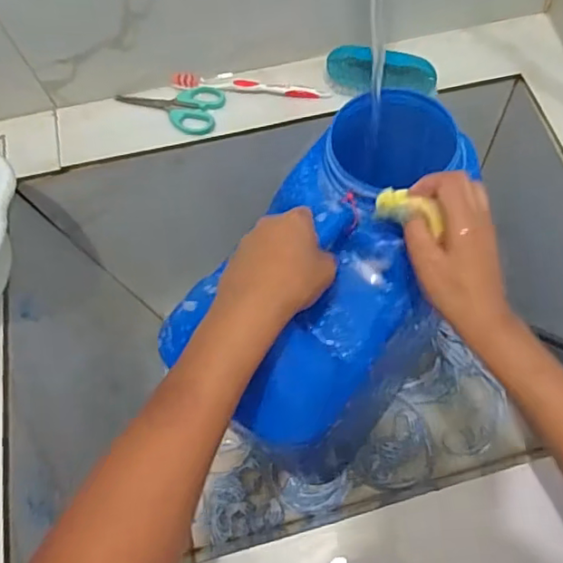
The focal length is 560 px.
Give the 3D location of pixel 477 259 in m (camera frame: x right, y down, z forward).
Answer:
(0.143, -0.016, 0.386)

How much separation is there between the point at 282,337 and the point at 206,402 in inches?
4.45

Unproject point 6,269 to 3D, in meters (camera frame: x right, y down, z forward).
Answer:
(-0.258, -0.013, 0.576)

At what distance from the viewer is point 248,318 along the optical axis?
35.6cm

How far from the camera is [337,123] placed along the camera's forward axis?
0.490m

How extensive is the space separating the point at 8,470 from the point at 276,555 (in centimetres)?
24.0

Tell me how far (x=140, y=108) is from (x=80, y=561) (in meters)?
0.497

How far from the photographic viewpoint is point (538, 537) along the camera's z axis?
0.435 m

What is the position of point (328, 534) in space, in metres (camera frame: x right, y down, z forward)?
(0.042, 0.203, 0.456)

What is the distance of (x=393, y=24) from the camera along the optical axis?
624mm

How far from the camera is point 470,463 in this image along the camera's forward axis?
2.777 feet

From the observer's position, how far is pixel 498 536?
17.43 inches

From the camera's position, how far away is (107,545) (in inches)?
11.44

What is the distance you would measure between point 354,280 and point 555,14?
1.419 ft

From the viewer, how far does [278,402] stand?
0.419 metres

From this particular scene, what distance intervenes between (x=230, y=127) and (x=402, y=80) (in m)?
0.198

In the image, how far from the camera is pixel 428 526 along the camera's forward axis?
1.493 feet
